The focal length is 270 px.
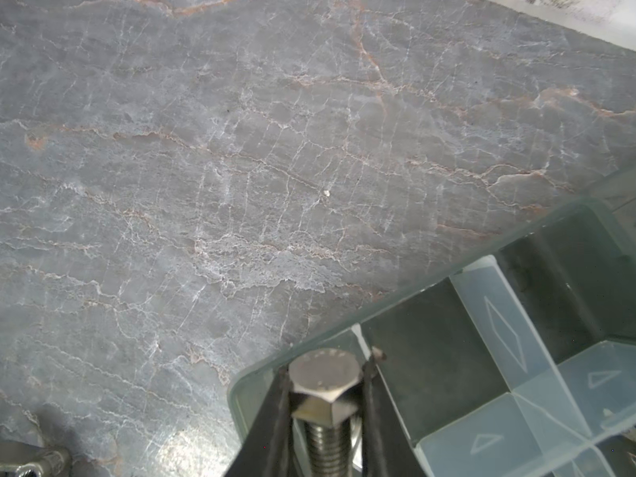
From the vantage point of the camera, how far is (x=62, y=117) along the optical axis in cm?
22.8

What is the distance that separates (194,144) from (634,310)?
0.284 meters

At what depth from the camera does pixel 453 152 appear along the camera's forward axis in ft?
0.622

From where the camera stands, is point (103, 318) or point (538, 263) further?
point (103, 318)

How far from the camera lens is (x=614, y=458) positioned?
0.474ft

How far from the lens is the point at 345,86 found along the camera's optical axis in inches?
8.23

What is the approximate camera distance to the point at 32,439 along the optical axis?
177mm

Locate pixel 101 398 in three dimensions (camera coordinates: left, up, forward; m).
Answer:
(0.139, -0.096, 0.178)

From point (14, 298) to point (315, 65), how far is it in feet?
0.909

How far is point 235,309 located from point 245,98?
0.502 feet

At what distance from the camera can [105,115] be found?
0.736ft

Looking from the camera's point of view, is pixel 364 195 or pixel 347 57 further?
pixel 347 57

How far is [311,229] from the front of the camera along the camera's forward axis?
7.38 inches

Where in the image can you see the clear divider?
(505, 326)

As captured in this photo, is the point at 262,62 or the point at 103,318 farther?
the point at 262,62

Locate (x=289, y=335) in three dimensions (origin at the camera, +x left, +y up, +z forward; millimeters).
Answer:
(18, -58, 175)

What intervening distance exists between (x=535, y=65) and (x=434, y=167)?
4.42 inches

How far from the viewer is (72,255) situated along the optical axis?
20.1 centimetres
